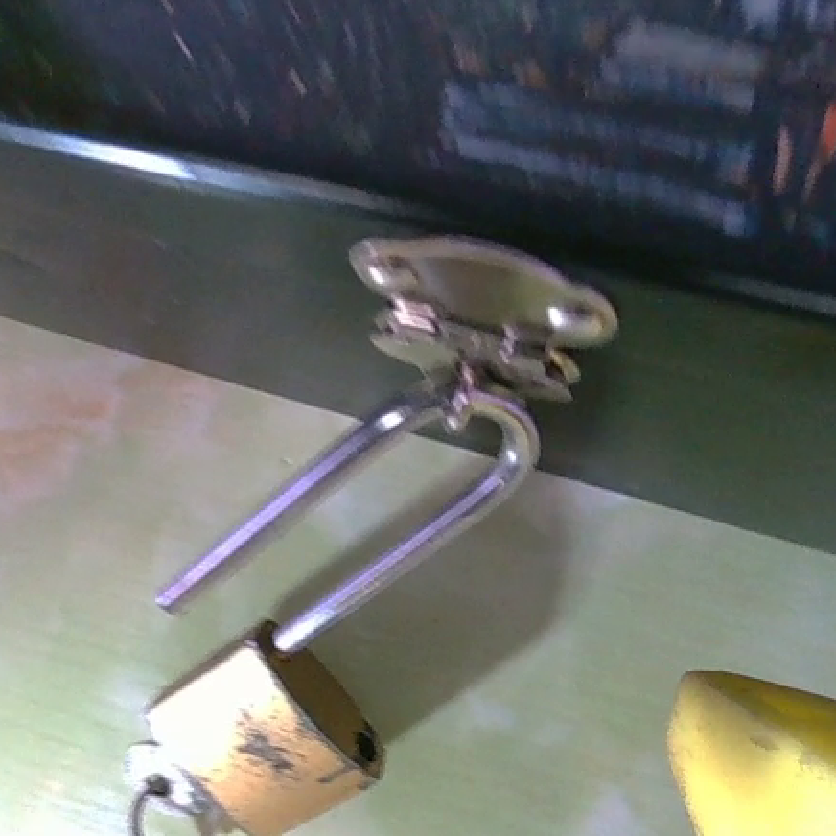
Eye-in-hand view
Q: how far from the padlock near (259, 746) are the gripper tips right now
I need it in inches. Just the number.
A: 0.9
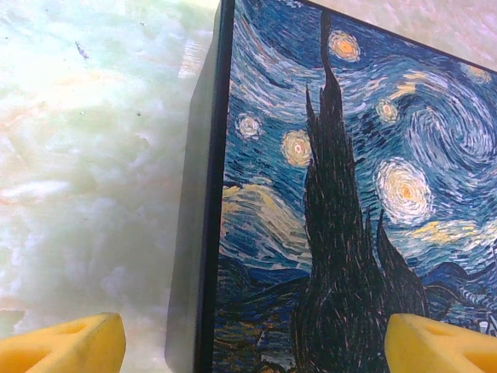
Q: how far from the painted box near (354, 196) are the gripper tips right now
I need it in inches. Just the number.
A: 2.6
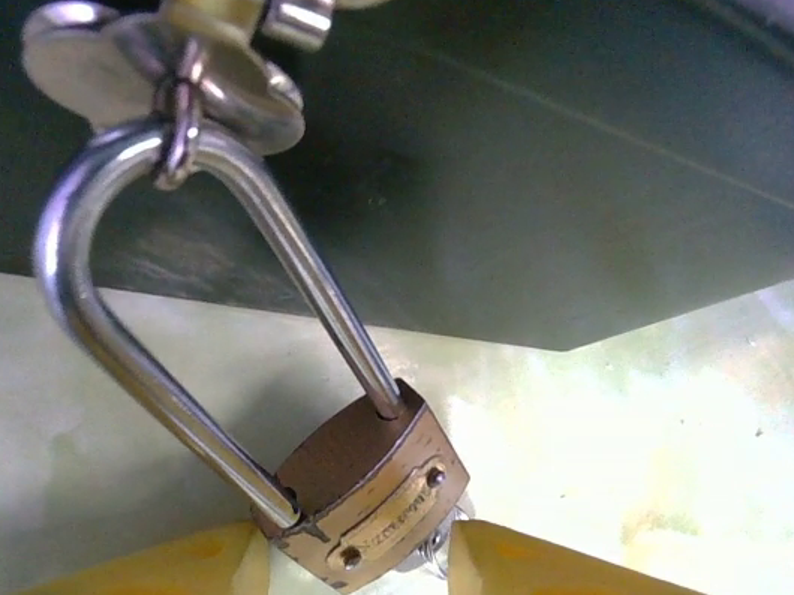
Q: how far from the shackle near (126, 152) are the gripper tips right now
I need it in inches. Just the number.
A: 2.7
